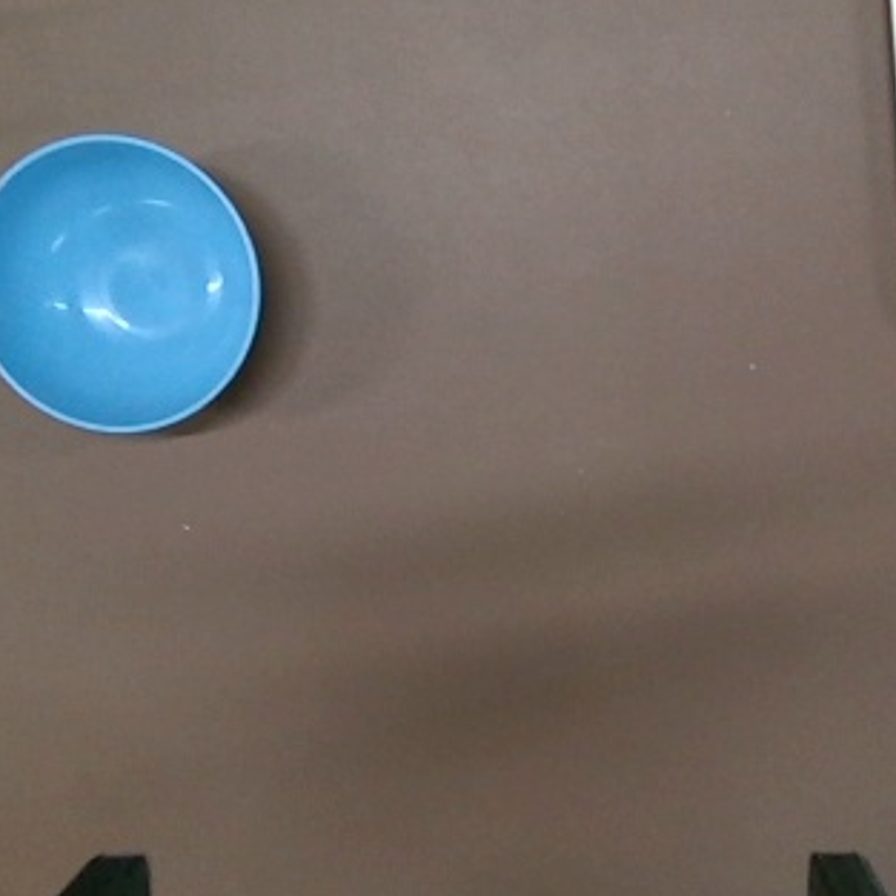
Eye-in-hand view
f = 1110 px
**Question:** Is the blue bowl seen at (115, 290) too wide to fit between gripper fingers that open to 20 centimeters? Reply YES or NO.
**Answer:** NO

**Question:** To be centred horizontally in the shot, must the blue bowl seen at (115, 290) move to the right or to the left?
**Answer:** right

